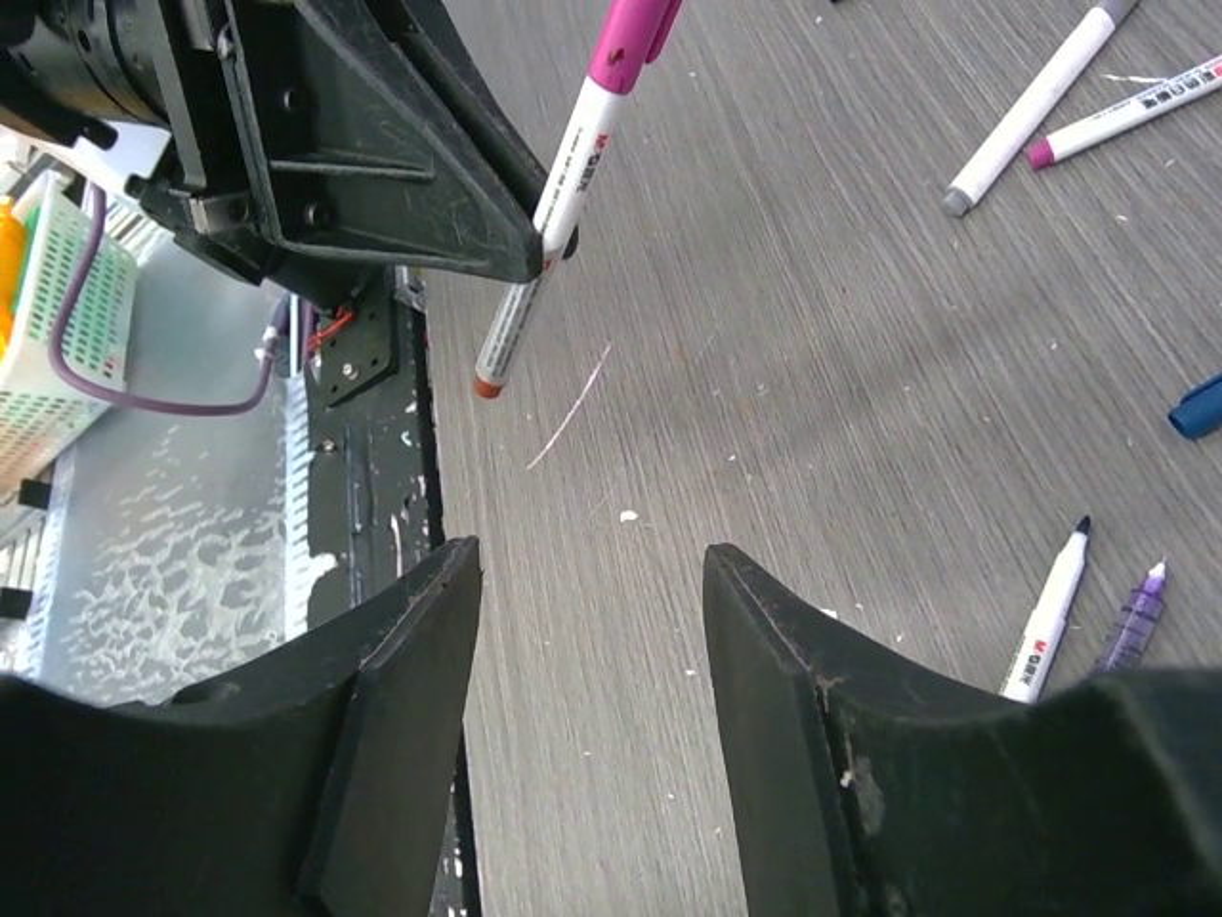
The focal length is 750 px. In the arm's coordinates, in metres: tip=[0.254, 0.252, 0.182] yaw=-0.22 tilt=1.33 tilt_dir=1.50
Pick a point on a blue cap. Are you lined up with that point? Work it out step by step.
Blue cap: at (1194, 419)
Spot straight below the gripper: (826, 669)
Error right in the image ≈ 0.131 m
Error up in the image ≈ 0.065 m
Image right, in the arm's axes = (cos(yaw), sin(yaw)) = (cos(-0.22), sin(-0.22)) = (0.976, -0.218)
Image up, in the arm's axes = (-sin(yaw), cos(yaw)) = (0.218, 0.976)
Move = error right × image right + error up × image up = 0.131 × (0.976, -0.218) + 0.065 × (0.218, 0.976) = (0.142, 0.035) m
New position = tip + move = (0.254, 0.252) + (0.142, 0.035) = (0.396, 0.287) m
Length of the move = √(0.142² + 0.035²) = 0.146 m
Lined up (within 0.02 m)? 0.146 ≥ 0.02, so no
